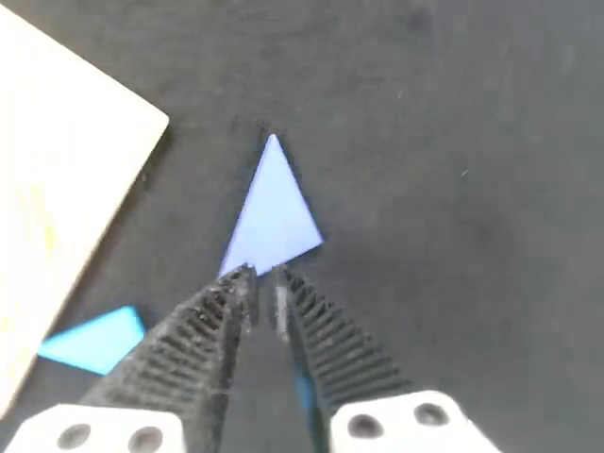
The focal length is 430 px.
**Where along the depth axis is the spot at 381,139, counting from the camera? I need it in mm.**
189 mm from the camera.

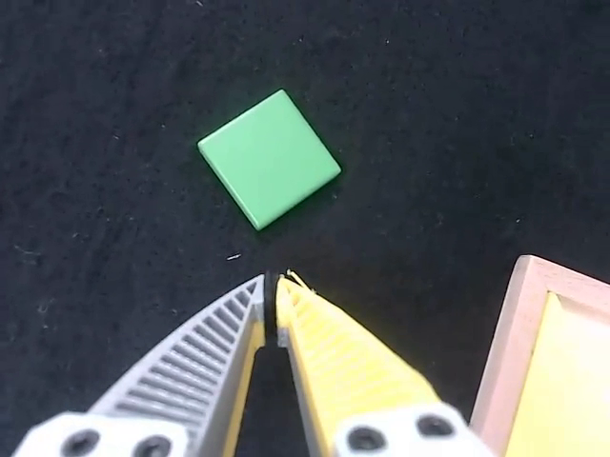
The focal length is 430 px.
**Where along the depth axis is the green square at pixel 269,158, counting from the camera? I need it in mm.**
144 mm from the camera.

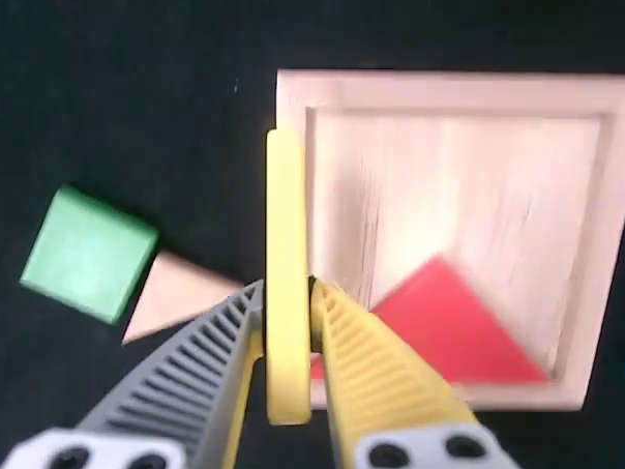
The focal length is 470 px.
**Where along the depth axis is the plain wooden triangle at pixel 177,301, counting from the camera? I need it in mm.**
168 mm from the camera.

